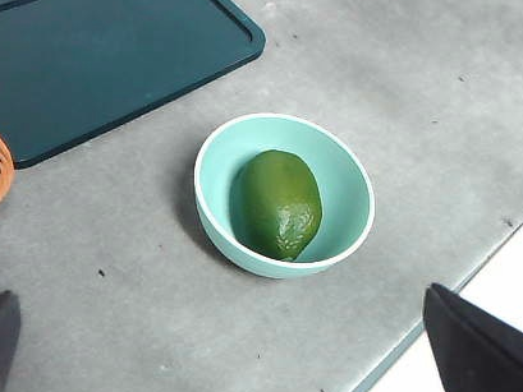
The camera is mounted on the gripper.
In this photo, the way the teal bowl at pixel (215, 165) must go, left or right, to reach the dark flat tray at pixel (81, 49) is left.
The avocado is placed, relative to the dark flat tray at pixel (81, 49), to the right in this shot.
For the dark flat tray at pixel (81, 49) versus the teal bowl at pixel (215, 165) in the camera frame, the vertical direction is up.
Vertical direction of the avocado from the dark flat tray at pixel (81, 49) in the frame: down
